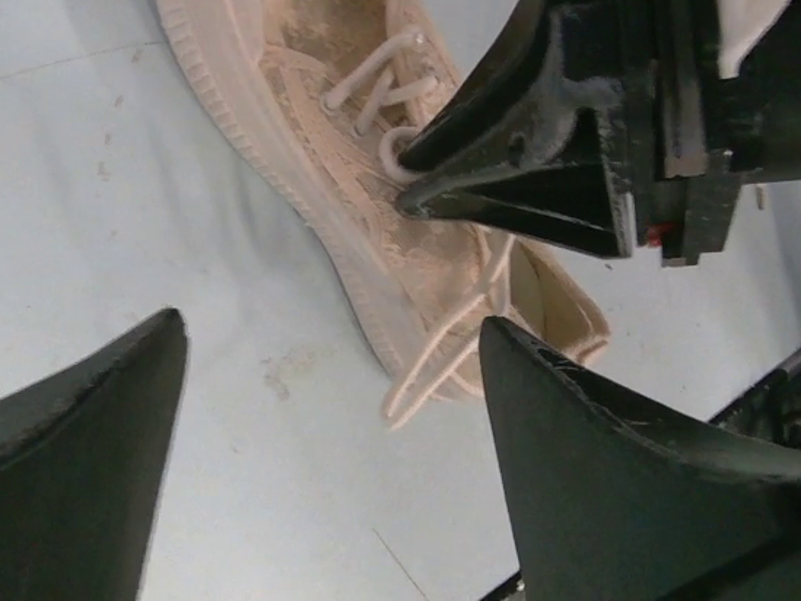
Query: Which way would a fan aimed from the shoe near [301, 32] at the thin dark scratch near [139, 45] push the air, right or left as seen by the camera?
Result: left
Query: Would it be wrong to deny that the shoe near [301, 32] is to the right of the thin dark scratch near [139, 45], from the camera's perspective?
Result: yes
